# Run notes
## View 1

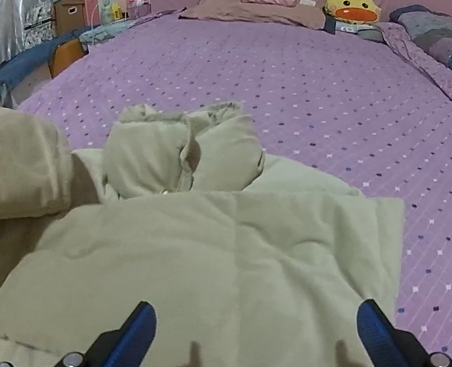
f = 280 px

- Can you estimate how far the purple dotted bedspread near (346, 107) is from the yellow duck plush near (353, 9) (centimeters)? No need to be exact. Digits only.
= 100
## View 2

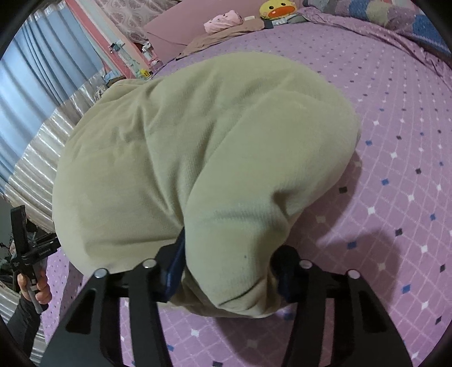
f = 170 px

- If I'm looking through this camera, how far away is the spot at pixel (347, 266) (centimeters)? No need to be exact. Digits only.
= 9
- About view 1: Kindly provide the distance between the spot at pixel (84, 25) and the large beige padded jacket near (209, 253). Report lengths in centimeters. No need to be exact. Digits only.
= 212
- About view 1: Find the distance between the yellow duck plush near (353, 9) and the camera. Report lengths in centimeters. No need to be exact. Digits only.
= 109
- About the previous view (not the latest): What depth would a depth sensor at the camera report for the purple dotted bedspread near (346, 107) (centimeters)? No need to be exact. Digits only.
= 51
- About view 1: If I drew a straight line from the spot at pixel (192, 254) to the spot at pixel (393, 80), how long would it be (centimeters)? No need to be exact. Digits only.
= 76
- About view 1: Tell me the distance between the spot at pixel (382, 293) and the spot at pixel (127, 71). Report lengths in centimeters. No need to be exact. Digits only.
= 75
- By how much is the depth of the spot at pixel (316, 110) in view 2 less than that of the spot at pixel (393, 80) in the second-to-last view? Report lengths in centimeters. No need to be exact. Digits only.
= 59
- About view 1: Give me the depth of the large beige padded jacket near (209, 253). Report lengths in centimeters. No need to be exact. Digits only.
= 22
